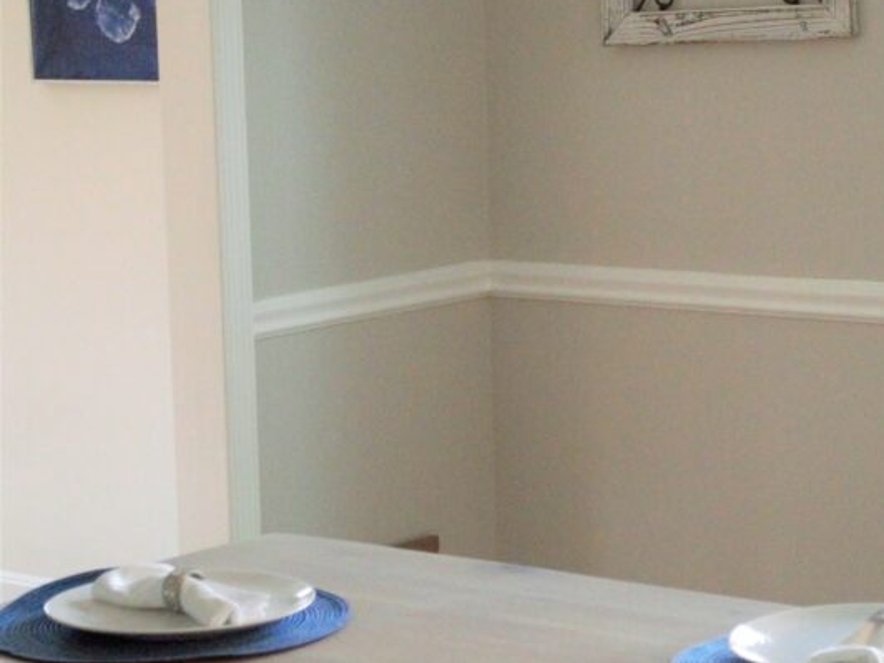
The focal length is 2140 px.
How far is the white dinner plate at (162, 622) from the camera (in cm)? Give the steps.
Edges: (44, 609), (312, 604)
Real size ≈ 29.3 cm
Size in pixels = √((312 − 44)² + (609 − 604)²) = 268 px
Depth = focal length × real size ÷ size in pixels = 2140 × 29.3 ÷ 268 = 234.0 cm
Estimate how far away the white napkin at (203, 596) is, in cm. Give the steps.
Edges: (94, 579), (300, 611)
Real size ≈ 22.7 cm
Size in pixels = √((300 − 94)² + (611 − 579)²) = 208 px
Depth = focal length × real size ÷ size in pixels = 2140 × 22.7 ÷ 208 = 233.5 cm
